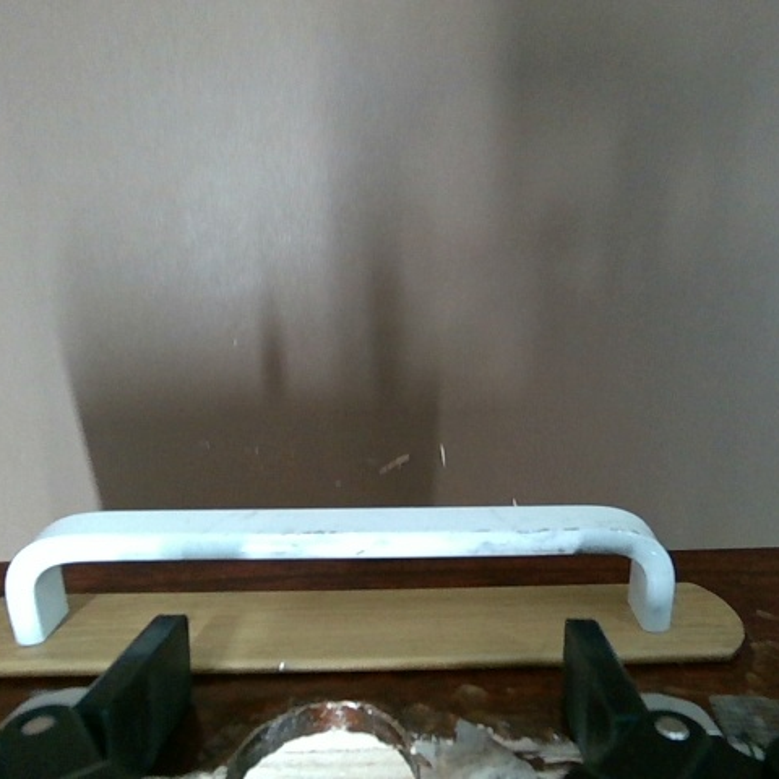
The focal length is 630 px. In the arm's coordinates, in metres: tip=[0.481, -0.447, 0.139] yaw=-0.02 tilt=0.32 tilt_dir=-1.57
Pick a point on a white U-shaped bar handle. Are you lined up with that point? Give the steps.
White U-shaped bar handle: at (338, 544)
Spot straight below the gripper: (376, 634)
Gap right in the picture ≈ -0.008 m
Gap up in the picture ≈ 0.032 m
Picture right, in the arm's axes = (cos(yaw), sin(yaw)) = (cos(-0.02), sin(-0.02)) = (1.000, -0.020)
Picture up, in the arm's axes = (-sin(yaw), cos(yaw)) = (0.020, 1.000)
Move = gap right × picture right + gap up × picture up = -0.008 × (1.000, -0.020) + 0.032 × (0.020, 1.000) = (-0.007, 0.032) m
Target = tip + move = (0.481, -0.447) + (-0.007, 0.032) = (0.474, -0.415) m
Length of the move = √((-0.007)² + 0.032²) = 0.033 m
Lined up (within 0.02 m)? 0.033 ≥ 0.02, so no
